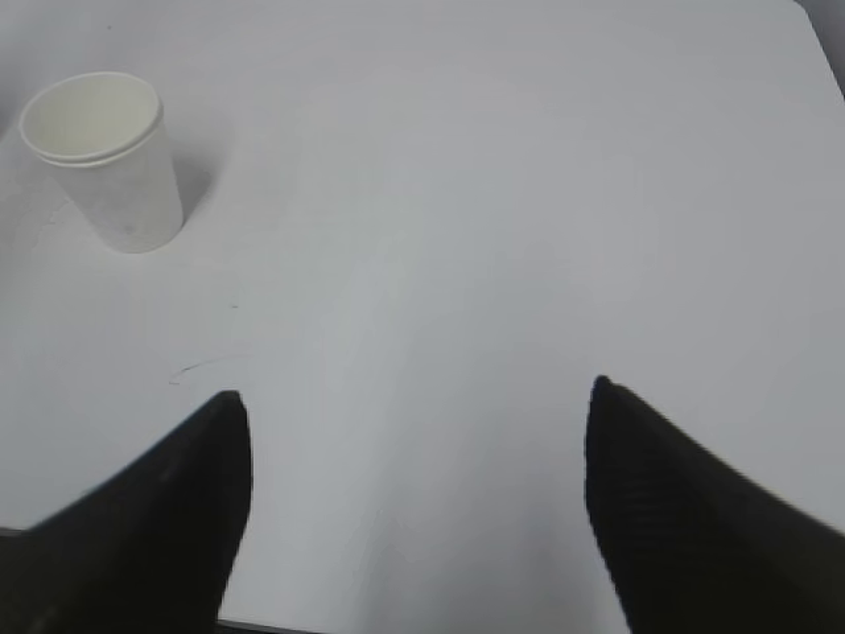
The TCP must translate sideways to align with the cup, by 16.1 cm left.
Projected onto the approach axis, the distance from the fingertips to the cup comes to 25.2 cm.
